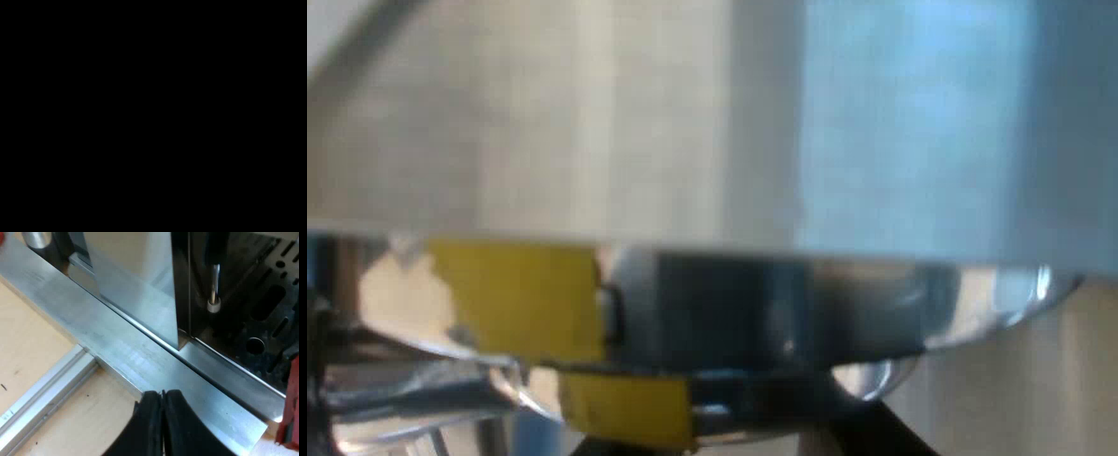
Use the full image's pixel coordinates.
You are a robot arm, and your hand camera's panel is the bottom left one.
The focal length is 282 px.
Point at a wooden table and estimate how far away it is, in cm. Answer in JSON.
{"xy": [32, 339], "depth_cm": 36.5}
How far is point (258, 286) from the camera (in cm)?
31.7
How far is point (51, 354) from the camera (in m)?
0.355
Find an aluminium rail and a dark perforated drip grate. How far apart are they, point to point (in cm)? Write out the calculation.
Aluminium rail: at (46, 393), depth ≈ 30.7 cm
Dark perforated drip grate: at (266, 316), depth ≈ 30.3 cm
Gap across the image ≈ 24.9 cm
Depth gap = 30.7 - 30.3 = 0.4 cm
Distance = √(gap across the image² + depth gap²) = √(24.9² + 0.4²) = 24.9 cm
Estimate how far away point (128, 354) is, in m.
0.299
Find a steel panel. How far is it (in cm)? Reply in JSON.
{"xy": [140, 283], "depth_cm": 24.5}
